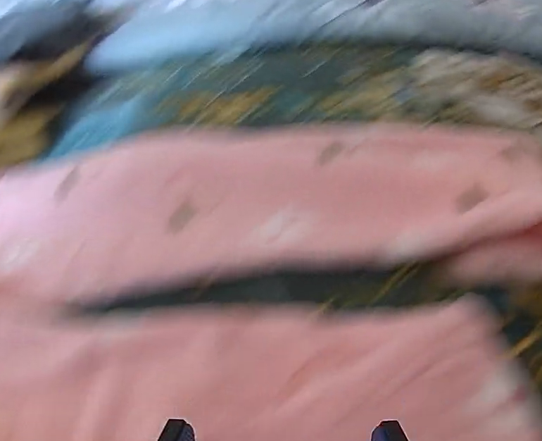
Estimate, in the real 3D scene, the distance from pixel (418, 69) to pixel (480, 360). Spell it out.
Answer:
Fourteen inches.
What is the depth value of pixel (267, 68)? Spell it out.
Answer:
Eighteen inches.
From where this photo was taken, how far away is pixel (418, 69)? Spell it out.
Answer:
Eighteen inches.
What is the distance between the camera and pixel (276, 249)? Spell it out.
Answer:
Ten inches.
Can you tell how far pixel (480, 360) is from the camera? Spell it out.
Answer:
Eight inches.
